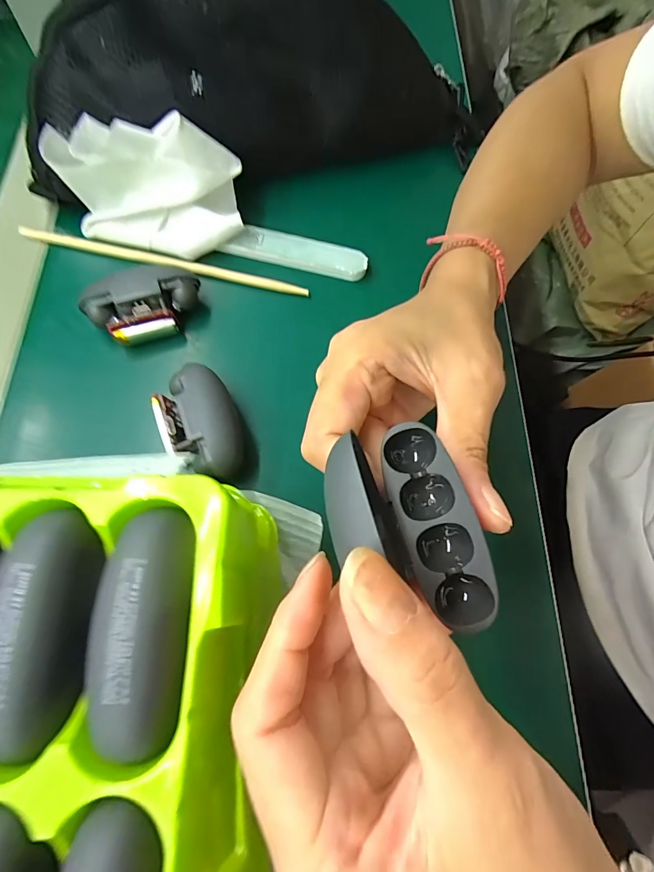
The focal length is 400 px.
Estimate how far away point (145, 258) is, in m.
0.26
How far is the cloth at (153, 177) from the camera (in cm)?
24.7
